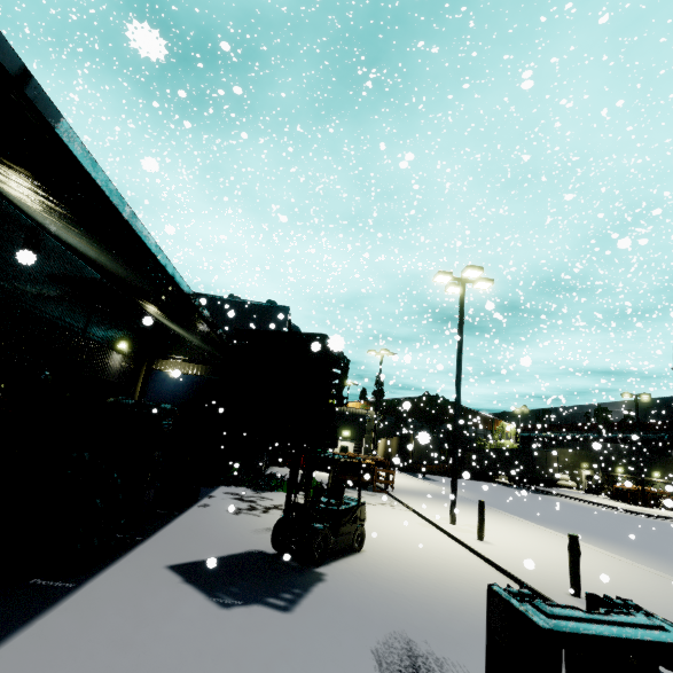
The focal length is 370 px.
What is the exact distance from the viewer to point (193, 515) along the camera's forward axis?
1040cm

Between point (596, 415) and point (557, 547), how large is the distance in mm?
43643

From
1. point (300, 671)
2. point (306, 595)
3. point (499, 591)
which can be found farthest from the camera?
point (306, 595)

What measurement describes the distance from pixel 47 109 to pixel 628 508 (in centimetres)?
4041

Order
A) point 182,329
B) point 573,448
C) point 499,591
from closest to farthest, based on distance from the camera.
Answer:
point 499,591
point 182,329
point 573,448

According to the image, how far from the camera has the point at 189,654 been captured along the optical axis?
4226 mm

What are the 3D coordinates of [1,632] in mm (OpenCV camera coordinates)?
(-3901, 3455, 4150)

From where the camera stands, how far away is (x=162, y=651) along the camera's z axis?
165 inches

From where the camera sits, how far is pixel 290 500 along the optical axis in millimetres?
8234

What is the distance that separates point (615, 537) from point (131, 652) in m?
20.7

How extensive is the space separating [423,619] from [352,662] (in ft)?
6.39

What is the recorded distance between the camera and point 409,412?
168 feet

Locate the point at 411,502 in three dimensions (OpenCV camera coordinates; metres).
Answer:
(3.50, 7.92, 17.28)

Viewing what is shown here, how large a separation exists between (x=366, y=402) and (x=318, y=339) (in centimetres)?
4495

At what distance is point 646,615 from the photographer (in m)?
1.39

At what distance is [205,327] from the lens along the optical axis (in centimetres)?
1137

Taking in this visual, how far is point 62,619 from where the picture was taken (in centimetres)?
456

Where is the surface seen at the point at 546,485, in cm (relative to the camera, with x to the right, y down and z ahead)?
(2346, 1684, 4121)

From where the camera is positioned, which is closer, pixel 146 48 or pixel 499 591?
pixel 146 48

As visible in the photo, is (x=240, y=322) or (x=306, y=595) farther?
(x=240, y=322)

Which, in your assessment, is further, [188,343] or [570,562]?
[188,343]

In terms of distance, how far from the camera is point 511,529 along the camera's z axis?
14058mm

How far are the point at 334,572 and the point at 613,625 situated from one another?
24.2 feet
